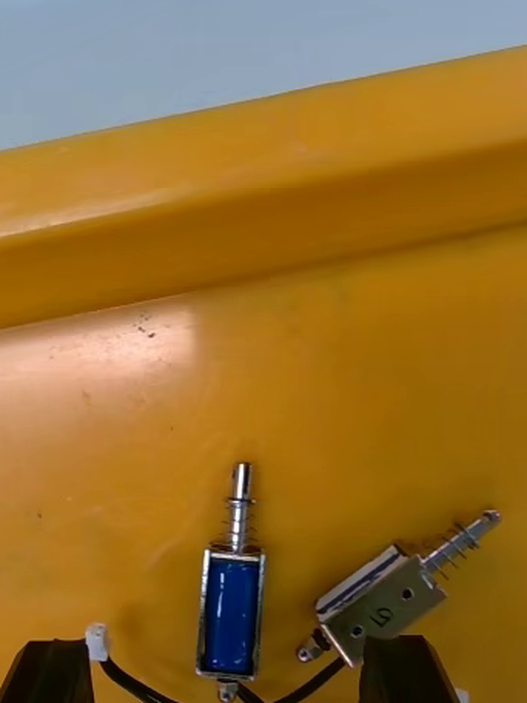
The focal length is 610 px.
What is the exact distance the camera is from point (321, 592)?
16.2 centimetres

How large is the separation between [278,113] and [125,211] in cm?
2.9

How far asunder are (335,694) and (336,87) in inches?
5.87

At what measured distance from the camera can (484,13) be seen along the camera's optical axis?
0.171 m

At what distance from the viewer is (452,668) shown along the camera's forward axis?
0.163m

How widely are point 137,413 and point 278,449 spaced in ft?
0.128

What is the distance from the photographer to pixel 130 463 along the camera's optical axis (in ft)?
0.529

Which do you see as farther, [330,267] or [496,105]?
[330,267]

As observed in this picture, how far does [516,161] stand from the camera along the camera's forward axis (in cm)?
11.0

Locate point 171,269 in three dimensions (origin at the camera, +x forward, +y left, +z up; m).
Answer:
(0.136, 0.021, 0.018)

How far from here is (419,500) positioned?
0.164 m

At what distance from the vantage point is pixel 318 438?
0.537 ft

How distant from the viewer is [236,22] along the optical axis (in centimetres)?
16.9

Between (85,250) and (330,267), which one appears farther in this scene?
(330,267)

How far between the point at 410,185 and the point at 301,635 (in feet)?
0.389

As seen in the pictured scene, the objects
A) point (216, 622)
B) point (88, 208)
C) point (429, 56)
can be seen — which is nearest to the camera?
point (88, 208)

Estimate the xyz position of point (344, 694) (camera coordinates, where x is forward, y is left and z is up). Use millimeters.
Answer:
(161, -22, -93)

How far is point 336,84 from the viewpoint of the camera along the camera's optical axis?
99 millimetres

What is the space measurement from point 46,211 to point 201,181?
0.083 feet

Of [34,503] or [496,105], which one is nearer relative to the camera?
[496,105]

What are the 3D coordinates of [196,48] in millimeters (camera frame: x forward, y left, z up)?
(168, 19, 83)

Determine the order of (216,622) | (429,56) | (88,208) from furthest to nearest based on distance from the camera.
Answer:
(429,56) → (216,622) → (88,208)
